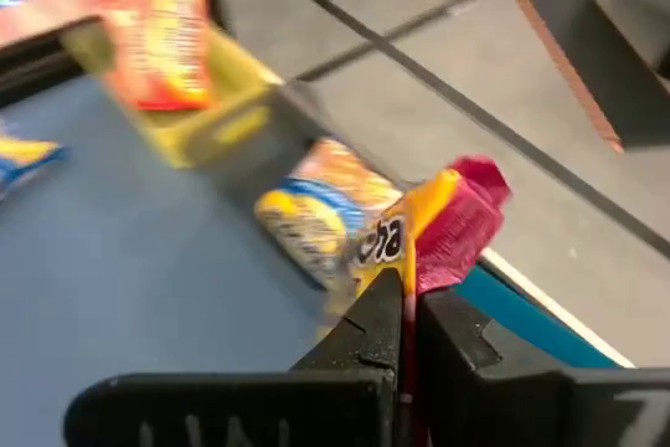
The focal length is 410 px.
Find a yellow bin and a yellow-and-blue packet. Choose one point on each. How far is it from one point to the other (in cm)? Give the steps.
Yellow bin: pixel (192, 135), depth: about 33.8 cm
Yellow-and-blue packet: pixel (333, 194), depth: about 35.2 cm
Gap in the image plane: about 12.6 cm
Depth gap = 35.2 - 33.8 = 1.4 cm
Distance = sqrt(gap in the image plane^2 + depth gap^2) = sqrt(12.6^2 + 1.4^2) = 12.7 cm
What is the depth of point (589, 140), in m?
1.686
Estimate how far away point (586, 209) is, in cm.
149.6
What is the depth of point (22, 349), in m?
0.310
